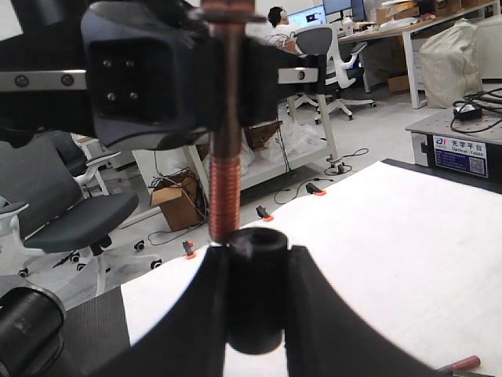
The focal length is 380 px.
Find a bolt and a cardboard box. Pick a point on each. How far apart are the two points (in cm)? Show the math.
Bolt: at (21, 80), depth ≈ 16.9 cm
Cardboard box: at (169, 195), depth ≈ 258.8 cm
Offset in the image plane ≈ 51.7 cm
Depth offset = 258.8 - 16.9 = 241.9 cm
Total distance = √(offset in the image plane² + depth offset²) = √(51.7² + 241.9²) = 247.4 cm
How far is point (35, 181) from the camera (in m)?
2.247
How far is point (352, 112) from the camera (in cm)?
417.6
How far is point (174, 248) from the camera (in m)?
2.461
